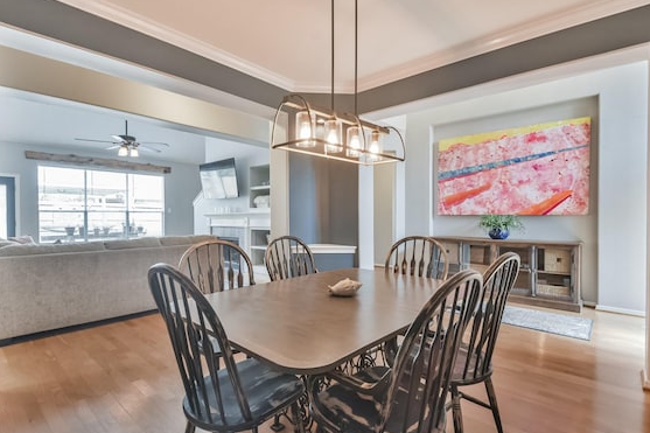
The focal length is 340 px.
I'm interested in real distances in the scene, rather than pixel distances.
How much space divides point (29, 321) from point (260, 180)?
4.69 meters

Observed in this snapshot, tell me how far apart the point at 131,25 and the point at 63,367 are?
261 centimetres

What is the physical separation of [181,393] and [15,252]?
2169 millimetres

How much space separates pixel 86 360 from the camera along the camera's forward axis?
2.65m

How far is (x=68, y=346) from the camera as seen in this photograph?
2927mm

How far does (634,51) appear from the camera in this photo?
7.73 ft

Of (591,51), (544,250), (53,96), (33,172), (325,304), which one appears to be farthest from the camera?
(33,172)

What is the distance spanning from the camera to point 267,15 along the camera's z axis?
2.51 meters

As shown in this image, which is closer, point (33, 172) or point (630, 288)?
point (630, 288)

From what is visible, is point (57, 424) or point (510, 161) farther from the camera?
point (510, 161)

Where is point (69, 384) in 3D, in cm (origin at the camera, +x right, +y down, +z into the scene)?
(-174, 114, 228)

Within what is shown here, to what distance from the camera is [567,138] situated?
4137 millimetres

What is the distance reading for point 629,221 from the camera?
373cm

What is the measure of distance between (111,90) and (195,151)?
497 cm

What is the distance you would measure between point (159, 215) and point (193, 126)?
5.54m

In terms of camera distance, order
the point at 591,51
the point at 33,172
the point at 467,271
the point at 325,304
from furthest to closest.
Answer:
the point at 33,172 → the point at 591,51 → the point at 325,304 → the point at 467,271

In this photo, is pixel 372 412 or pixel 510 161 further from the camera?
pixel 510 161

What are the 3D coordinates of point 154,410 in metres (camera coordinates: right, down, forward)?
(-1.01, 1.15, 1.99)

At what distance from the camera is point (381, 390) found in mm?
1116

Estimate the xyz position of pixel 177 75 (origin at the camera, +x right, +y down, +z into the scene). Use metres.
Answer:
(-1.22, -1.17, 2.83)

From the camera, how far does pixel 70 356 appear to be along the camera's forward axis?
2712mm

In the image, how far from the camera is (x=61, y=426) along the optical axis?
182 centimetres

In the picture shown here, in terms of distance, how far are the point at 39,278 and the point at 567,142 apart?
5838 mm
